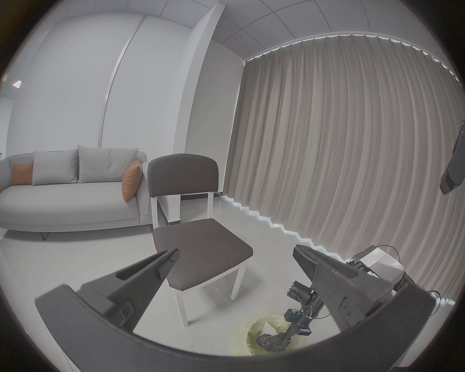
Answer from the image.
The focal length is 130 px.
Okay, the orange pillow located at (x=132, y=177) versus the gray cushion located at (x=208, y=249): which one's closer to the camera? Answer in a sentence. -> In the comparison between the orange pillow located at (x=132, y=177) and the gray cushion located at (x=208, y=249), the closer to the camera is the gray cushion.
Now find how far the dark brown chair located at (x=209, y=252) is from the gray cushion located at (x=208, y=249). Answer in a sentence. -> As the crow flies, the gray cushion located at (x=208, y=249) to the dark brown chair located at (x=209, y=252) is 1.5 cm.
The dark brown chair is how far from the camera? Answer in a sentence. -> Looking through the camera, the dark brown chair is about 47.6 cm away.
